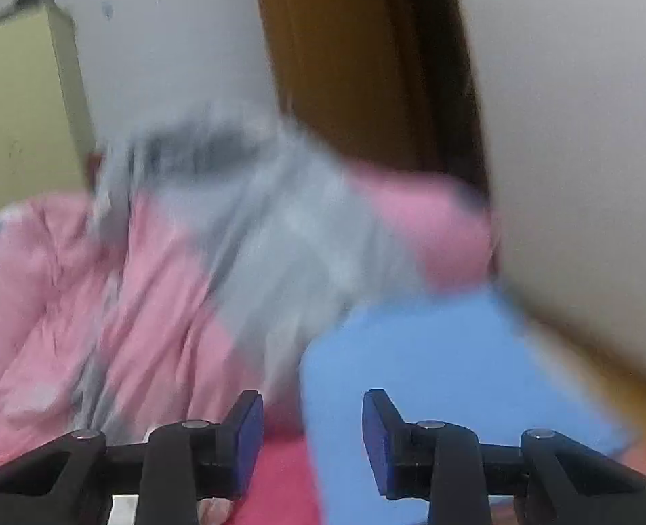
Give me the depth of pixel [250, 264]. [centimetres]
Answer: 64.8 centimetres
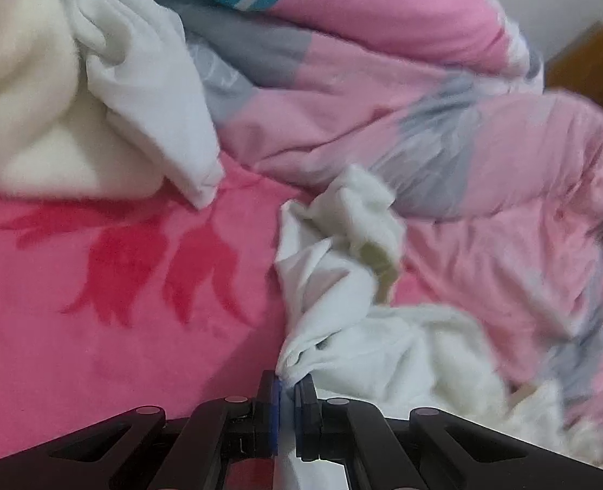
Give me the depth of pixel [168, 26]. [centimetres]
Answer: 21.6 centimetres
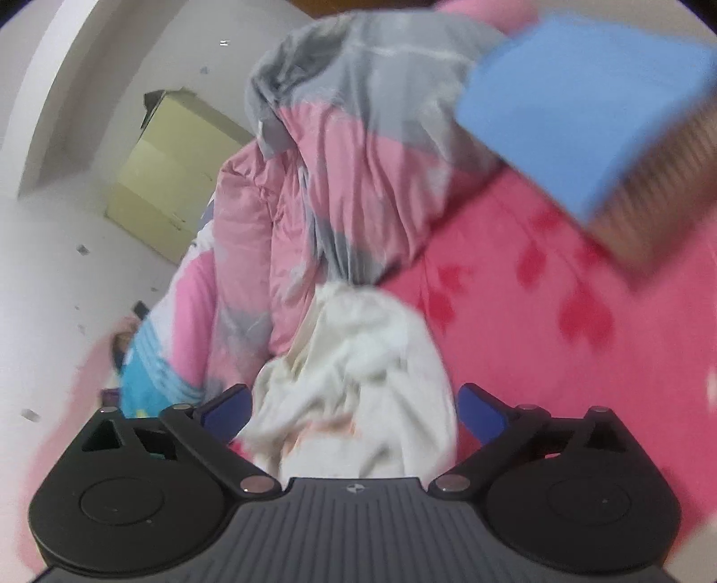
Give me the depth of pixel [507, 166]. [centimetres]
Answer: 42.6 centimetres
